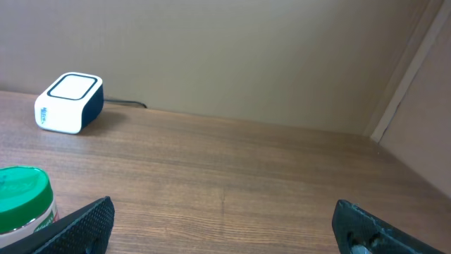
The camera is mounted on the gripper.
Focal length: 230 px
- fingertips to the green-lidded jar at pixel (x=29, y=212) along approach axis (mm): 80
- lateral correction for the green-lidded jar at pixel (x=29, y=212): left
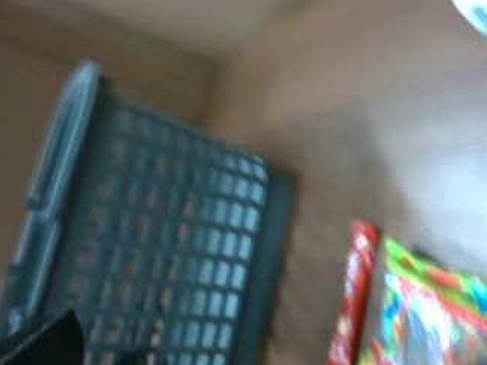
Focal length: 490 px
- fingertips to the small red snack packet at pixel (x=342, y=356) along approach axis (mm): 281
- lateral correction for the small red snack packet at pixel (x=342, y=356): right
